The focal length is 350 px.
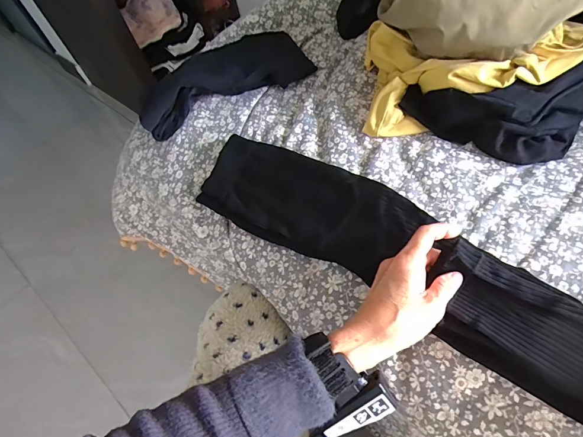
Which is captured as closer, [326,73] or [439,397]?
[439,397]

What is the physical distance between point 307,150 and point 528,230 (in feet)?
0.952

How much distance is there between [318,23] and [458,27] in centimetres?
35.2

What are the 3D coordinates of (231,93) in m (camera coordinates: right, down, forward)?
(-0.094, -0.201, 0.581)

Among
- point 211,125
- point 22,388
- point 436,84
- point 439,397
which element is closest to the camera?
point 439,397

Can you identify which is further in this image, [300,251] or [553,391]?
[300,251]

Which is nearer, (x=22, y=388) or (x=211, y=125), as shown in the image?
(x=211, y=125)

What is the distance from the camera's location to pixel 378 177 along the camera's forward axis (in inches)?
17.22

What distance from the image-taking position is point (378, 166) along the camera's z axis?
44.5 cm

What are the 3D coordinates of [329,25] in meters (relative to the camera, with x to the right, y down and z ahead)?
(0.075, -0.368, 0.669)

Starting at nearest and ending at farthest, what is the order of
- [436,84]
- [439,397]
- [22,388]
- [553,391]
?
[553,391]
[439,397]
[436,84]
[22,388]

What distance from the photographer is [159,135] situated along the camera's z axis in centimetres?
57.6

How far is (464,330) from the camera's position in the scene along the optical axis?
1.016 ft

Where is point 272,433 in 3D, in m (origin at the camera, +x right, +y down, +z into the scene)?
(-0.013, 0.161, 0.266)

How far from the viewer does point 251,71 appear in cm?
55.9

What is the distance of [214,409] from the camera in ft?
0.873

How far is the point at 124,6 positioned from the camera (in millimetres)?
1270

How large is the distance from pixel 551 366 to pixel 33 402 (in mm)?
1291

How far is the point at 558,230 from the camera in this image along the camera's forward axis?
0.358m

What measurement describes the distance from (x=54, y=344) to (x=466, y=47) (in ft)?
3.956

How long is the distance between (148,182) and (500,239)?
1.667ft

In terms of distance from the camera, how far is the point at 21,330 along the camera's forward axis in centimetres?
107.3

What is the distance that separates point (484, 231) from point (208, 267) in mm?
435
